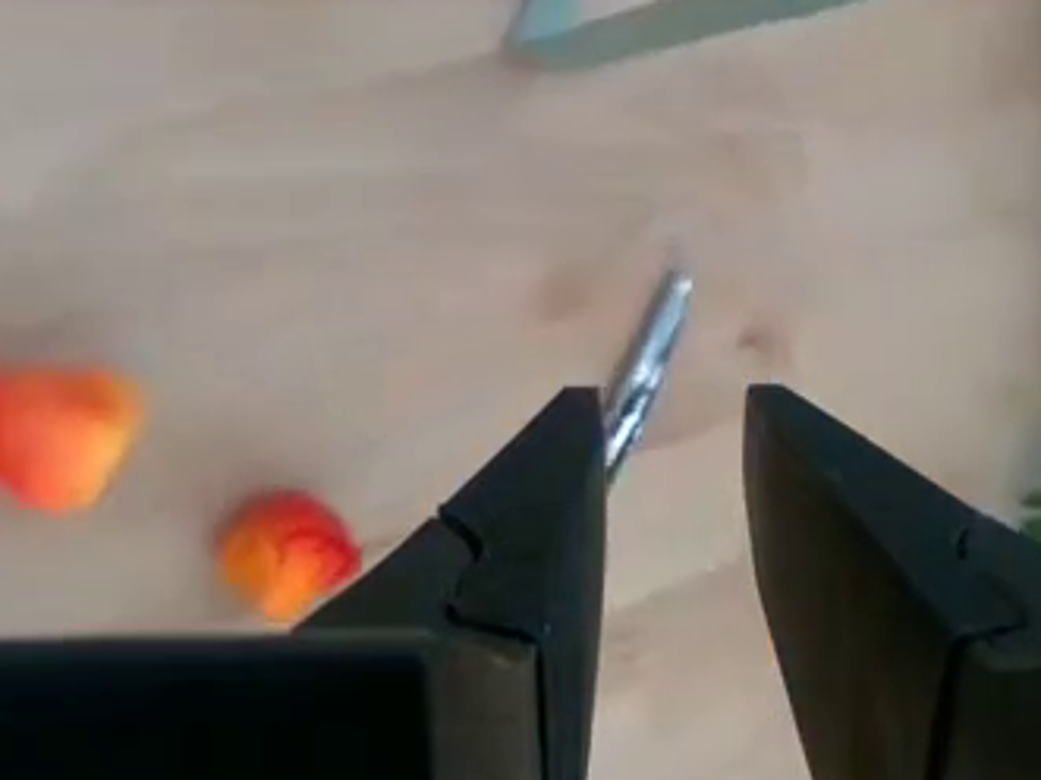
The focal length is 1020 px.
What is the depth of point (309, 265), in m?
0.253
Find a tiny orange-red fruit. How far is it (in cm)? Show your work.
Location: (45, 419)
Opposite edges: (47, 369), (47, 511)
Apparent span = 511 - 369 = 142 px
Physical span: about 2.8 cm
Depth = focal length * physical span / apparent span = 1020 * 2.8 / 142 = 20.1 cm
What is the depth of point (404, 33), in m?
0.264
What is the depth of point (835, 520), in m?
0.078
